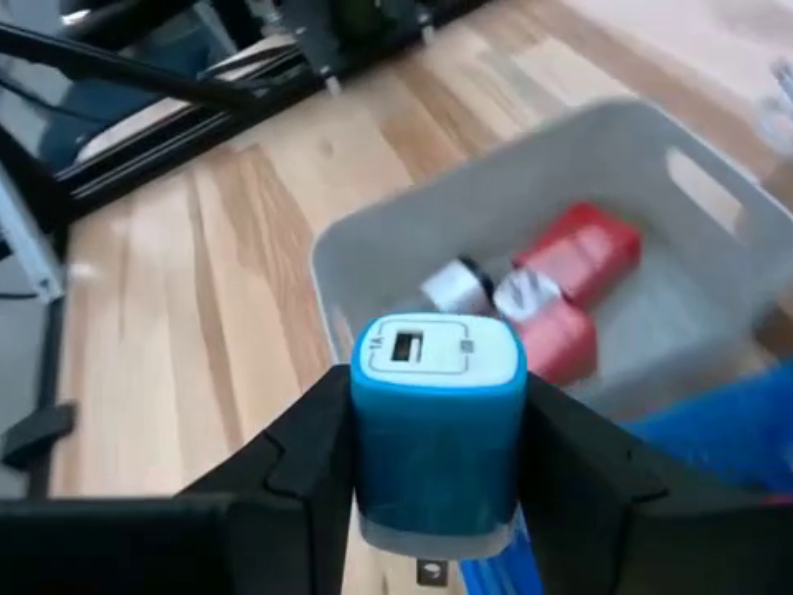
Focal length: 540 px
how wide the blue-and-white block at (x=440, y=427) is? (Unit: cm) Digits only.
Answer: 2.6
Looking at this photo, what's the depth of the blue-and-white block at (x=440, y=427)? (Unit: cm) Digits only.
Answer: 8.4
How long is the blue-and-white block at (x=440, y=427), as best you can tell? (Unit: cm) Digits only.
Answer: 4.2
